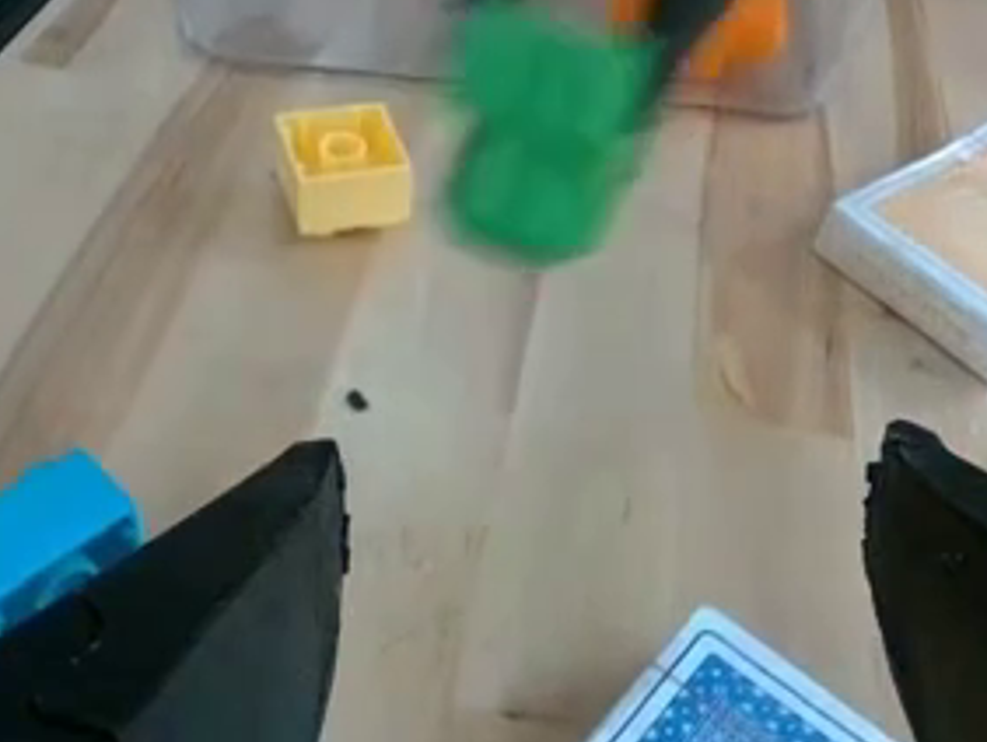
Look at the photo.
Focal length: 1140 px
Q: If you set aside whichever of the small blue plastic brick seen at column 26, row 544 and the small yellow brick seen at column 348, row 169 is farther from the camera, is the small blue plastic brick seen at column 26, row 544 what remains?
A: yes
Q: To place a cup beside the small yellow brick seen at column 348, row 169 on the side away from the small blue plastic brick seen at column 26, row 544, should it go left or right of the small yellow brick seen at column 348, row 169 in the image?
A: right
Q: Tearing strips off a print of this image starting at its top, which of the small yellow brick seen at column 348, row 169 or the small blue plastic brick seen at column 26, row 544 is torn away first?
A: the small yellow brick
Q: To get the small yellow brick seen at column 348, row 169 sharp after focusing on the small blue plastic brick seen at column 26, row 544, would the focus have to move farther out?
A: yes
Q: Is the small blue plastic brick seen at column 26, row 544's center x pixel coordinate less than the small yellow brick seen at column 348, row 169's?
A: yes
